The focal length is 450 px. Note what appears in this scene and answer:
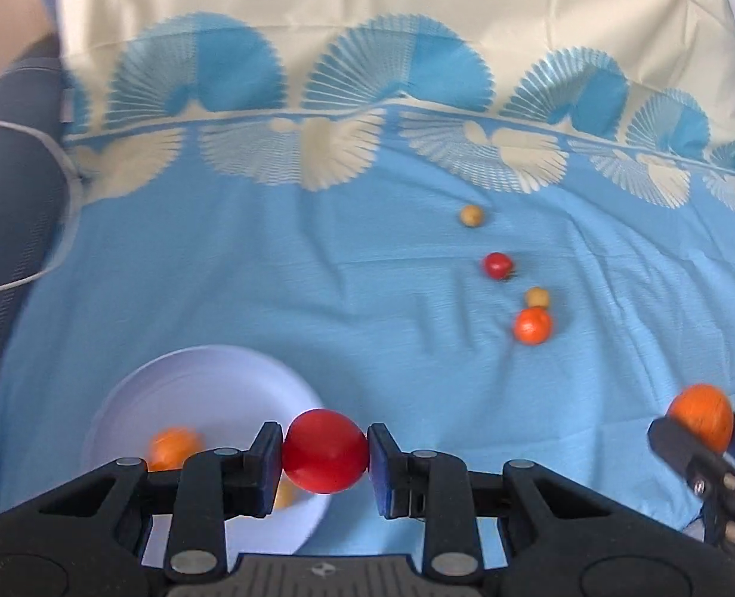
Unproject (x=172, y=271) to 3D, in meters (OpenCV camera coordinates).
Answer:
(-0.202, -0.031, 0.429)

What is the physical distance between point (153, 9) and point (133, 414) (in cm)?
51.1

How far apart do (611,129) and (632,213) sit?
0.203m

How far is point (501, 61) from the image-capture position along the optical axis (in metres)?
0.560

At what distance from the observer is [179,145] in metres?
0.559

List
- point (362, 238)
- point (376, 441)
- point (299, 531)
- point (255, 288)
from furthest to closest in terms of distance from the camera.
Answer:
point (362, 238)
point (255, 288)
point (299, 531)
point (376, 441)

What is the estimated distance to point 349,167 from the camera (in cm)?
54.9

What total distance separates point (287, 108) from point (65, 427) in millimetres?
498

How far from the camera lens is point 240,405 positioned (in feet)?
1.130

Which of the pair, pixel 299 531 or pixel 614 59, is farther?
pixel 614 59

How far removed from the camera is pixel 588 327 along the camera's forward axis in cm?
43.6

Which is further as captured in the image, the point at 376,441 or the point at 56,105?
the point at 56,105

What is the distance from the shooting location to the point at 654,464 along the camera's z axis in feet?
1.121

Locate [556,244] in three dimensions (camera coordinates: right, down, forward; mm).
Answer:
(232, -67, 507)

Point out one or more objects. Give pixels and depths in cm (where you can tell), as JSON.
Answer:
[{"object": "white cable", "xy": [9, 285]}, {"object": "orange fruit", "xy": [176, 445], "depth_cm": 28.9}, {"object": "blue cloth", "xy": [280, 284], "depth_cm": 43.4}, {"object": "white plate", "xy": [197, 387], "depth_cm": 34.8}, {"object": "red tomato", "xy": [496, 265], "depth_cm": 45.3}]

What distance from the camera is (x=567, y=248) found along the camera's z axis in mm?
505

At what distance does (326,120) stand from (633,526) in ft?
1.996

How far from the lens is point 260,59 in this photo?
537mm
